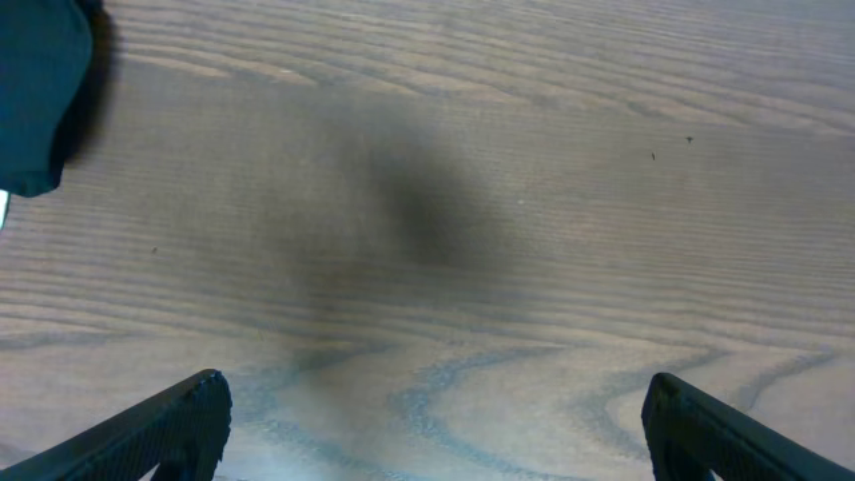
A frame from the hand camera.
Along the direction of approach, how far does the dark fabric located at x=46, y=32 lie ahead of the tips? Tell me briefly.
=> 226mm or so.
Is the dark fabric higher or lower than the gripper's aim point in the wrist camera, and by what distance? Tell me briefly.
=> Target offset 71mm up.
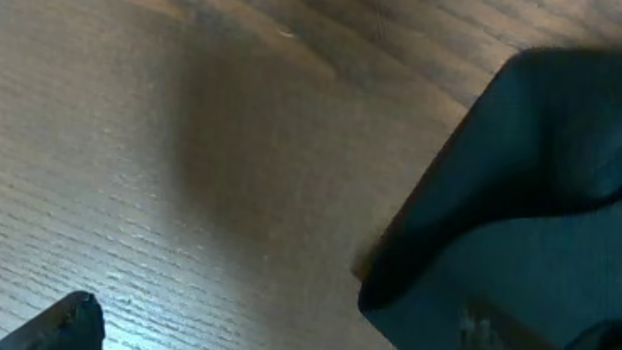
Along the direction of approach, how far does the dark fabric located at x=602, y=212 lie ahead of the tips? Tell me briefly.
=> 110mm or so.
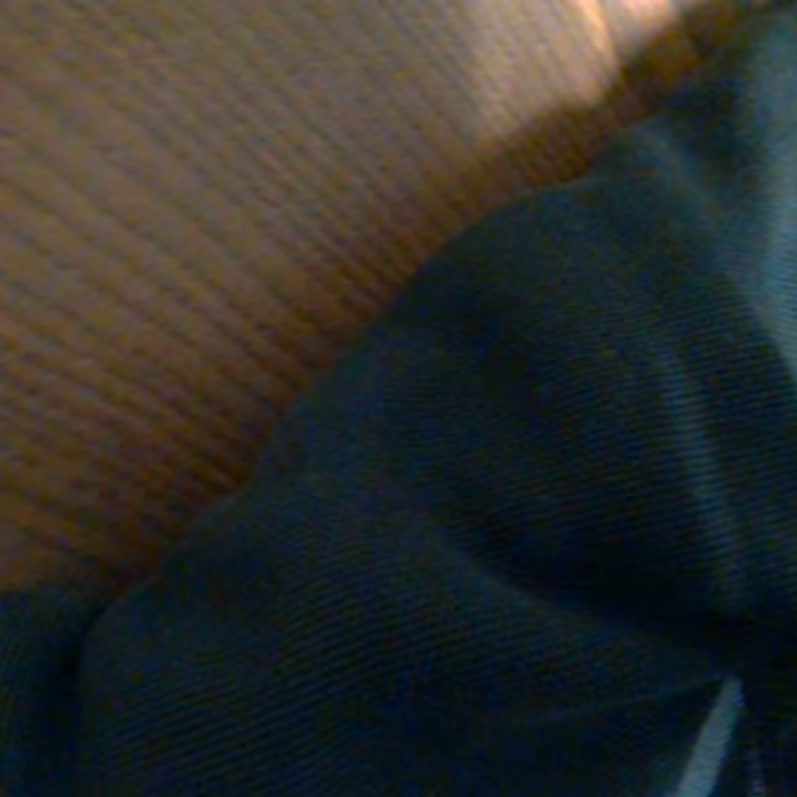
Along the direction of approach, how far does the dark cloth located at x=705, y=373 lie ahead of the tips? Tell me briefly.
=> 8mm or so.
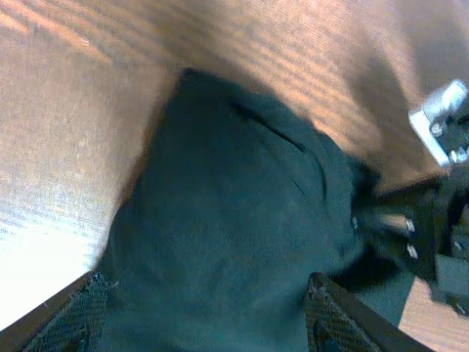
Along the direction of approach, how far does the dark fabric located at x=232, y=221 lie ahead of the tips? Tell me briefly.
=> 137mm or so.
